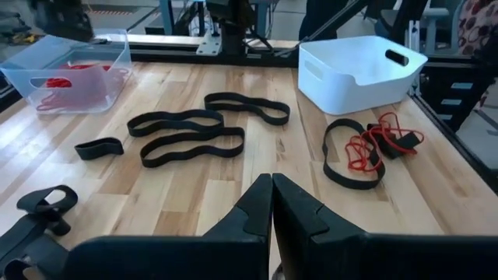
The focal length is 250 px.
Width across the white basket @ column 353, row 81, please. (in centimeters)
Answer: About 21.0 cm.
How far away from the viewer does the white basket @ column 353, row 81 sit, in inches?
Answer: About 15.1 in.
